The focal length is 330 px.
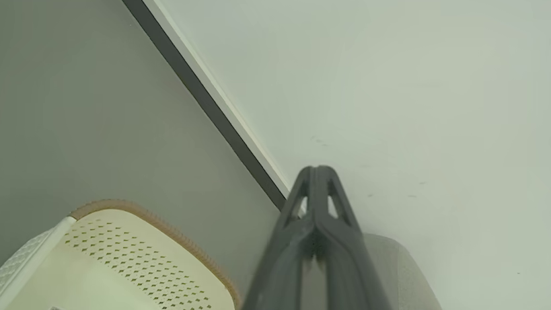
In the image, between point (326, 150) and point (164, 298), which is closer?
point (164, 298)

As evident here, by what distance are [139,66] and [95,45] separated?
3.34 inches

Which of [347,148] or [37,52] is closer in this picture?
[37,52]

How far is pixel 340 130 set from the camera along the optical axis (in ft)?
2.23

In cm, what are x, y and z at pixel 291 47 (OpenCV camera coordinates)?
(3.2, -19.8, 60.2)

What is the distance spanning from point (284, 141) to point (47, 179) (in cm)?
42.6

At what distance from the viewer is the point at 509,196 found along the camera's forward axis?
67.1 cm

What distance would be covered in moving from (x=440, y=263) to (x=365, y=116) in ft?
1.65

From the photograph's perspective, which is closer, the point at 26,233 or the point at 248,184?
the point at 26,233

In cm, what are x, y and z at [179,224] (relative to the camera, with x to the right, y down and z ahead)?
(-17.7, 13.0, 62.5)

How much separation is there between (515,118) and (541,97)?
56 millimetres

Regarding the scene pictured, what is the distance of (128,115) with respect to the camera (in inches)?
24.12

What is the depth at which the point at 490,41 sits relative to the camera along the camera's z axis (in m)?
0.51

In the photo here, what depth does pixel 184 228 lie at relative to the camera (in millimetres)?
631

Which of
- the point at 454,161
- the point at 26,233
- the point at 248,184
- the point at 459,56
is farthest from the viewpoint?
the point at 248,184

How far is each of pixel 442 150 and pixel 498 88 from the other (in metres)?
0.16

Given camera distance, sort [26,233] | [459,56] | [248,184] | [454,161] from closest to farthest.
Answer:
[26,233], [459,56], [454,161], [248,184]

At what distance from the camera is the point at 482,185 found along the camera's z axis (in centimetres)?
67.2

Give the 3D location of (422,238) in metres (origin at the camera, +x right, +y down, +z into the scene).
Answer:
(0.386, 0.218, 0.801)

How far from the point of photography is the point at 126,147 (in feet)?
1.94

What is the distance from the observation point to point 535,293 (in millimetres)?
825

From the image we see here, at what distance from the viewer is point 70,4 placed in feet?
1.89

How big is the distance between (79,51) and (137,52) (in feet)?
0.37
